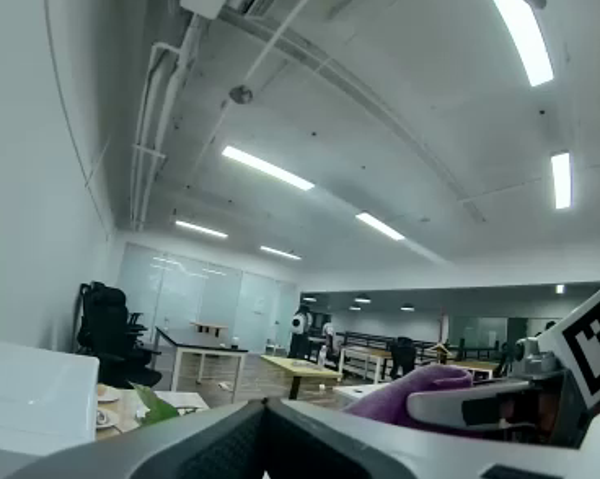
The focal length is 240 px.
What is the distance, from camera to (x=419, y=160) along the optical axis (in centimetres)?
337.3

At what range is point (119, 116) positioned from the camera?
2306mm

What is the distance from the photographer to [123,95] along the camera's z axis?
2.120m

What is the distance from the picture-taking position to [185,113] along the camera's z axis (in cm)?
311.4

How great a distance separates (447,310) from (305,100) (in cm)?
470.2

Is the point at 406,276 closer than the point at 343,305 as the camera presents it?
Yes

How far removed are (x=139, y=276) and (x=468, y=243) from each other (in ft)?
23.097

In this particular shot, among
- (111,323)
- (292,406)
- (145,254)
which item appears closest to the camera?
(292,406)

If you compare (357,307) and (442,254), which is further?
(357,307)

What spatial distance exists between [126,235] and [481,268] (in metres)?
7.533

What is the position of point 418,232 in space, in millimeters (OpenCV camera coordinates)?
(2496, -200, 5139)

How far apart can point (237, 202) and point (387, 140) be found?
3.433 m

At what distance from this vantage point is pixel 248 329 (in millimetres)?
5451

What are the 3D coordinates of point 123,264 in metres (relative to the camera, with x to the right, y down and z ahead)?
(-3.851, 0.446, 4.535)

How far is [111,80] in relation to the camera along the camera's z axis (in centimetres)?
164.6

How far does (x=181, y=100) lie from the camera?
113.20 inches

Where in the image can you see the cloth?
(390, 398)

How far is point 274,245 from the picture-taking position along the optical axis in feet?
20.552
